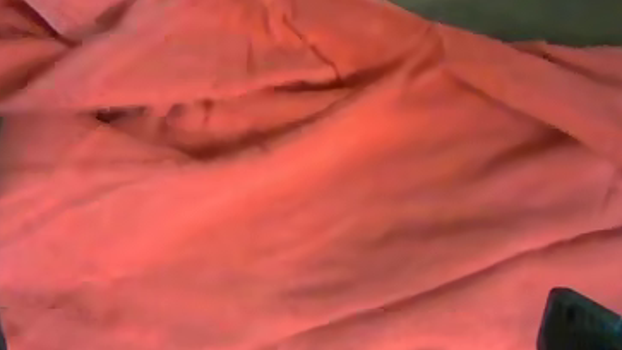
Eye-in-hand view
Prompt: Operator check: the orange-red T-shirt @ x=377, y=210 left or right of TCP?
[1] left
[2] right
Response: 2

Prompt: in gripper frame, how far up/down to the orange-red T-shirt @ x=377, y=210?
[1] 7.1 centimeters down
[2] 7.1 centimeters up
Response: 1

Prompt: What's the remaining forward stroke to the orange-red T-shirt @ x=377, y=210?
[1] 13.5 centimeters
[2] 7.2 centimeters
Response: 1

